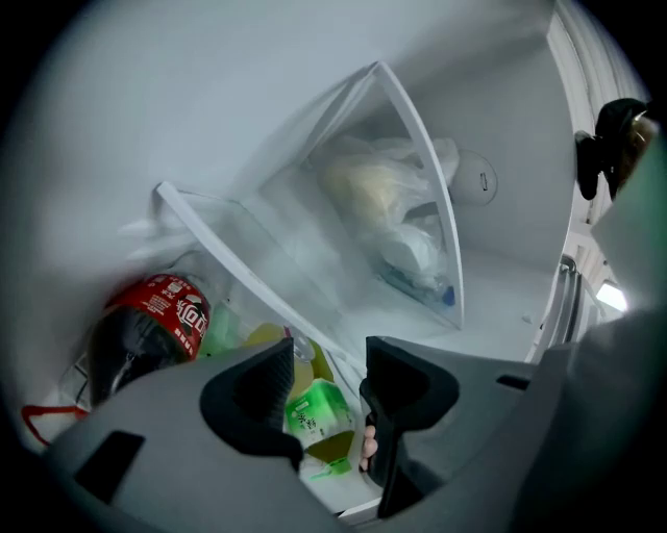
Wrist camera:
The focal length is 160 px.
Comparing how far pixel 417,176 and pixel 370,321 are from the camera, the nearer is pixel 417,176.
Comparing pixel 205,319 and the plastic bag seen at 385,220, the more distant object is the plastic bag seen at 385,220.
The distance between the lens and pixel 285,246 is 35.4 centimetres.
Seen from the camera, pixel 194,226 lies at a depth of 6.6 centimetres.
